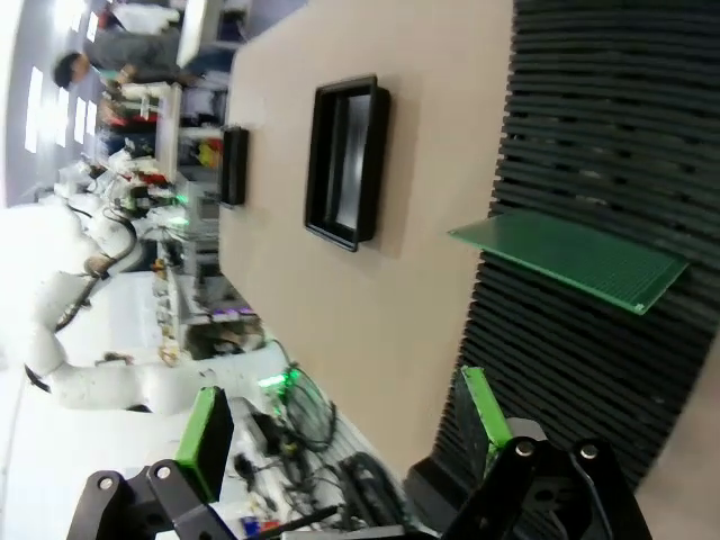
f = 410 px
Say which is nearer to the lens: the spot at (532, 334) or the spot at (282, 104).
spot at (532, 334)
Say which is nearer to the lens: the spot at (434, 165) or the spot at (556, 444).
spot at (556, 444)
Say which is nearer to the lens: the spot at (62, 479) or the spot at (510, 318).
spot at (510, 318)
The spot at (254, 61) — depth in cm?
78
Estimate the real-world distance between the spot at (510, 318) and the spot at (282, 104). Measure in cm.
56
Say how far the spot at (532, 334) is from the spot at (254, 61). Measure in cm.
81
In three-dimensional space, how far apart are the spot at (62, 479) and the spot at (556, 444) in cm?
360
